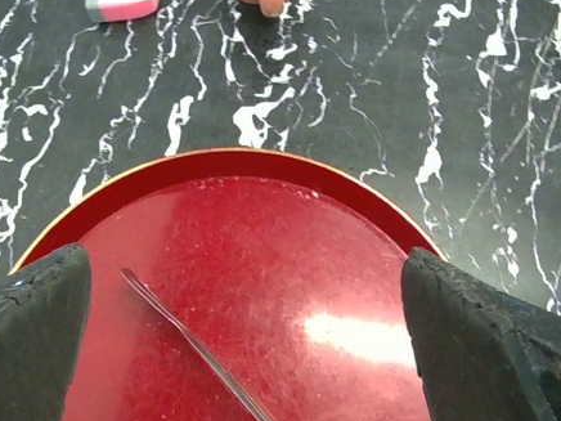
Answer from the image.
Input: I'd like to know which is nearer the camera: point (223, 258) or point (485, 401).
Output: Point (485, 401)
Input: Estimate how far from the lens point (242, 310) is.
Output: 349 millimetres
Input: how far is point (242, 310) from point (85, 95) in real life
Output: 197 millimetres
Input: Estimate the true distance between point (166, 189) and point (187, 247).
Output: 43 millimetres
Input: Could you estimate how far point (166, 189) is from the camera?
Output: 373 millimetres
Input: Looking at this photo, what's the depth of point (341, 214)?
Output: 365 millimetres
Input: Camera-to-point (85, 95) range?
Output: 402 millimetres
